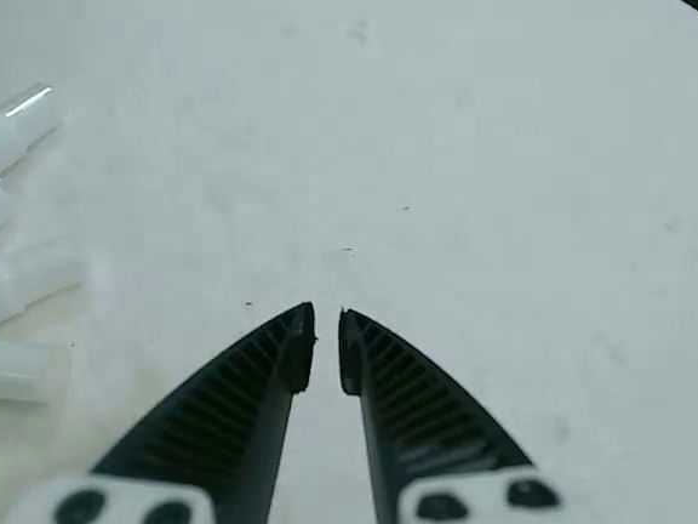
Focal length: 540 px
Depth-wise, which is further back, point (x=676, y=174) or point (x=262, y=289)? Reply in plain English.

Of the pair point (x=676, y=174) and point (x=262, y=289), the one farther out is point (x=676, y=174).

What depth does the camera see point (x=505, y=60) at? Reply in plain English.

Relative to the camera, point (x=505, y=60) sits at a depth of 32.0 centimeters.

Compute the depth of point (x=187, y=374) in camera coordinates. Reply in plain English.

By my estimate, point (x=187, y=374) is 19.5 centimeters from the camera.

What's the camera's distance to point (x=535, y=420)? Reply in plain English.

Point (x=535, y=420) has a depth from the camera of 20.2 centimeters.

